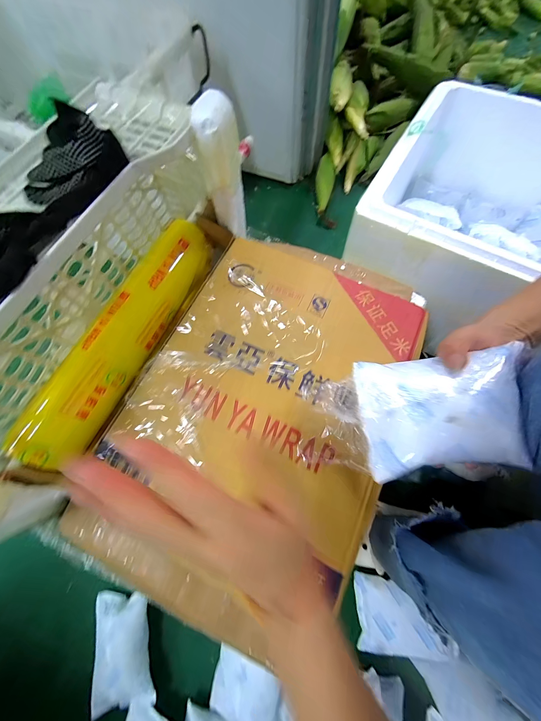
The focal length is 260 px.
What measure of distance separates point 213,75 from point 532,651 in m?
1.07

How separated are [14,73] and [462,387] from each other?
141.0 cm

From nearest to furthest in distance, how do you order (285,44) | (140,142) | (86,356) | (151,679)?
1. (140,142)
2. (86,356)
3. (151,679)
4. (285,44)

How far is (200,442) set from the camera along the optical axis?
12.35 inches

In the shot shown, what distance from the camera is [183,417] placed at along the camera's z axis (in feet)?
1.08

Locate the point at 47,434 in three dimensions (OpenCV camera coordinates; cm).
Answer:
(-28.6, 9.5, 33.0)

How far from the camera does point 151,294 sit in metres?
0.40

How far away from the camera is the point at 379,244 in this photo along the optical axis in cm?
46.0

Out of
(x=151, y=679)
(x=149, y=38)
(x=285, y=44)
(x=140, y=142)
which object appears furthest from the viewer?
(x=149, y=38)

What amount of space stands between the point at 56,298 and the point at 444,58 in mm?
1350

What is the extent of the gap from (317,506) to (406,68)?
1.32m

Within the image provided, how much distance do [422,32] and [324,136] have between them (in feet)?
1.63

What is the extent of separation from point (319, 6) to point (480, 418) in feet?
2.92

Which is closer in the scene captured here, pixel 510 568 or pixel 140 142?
pixel 510 568

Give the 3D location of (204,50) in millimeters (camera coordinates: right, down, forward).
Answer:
(-158, -738, 614)

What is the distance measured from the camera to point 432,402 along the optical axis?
23.3 cm

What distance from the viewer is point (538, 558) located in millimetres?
182

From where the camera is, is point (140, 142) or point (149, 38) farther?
point (149, 38)

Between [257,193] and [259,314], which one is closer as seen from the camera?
[259,314]

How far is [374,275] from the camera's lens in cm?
42.1

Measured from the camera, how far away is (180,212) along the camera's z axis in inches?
19.47

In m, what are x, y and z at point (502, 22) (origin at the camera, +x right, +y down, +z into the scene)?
(1.078, -1.567, 1.197)

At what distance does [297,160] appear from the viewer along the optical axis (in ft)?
2.78
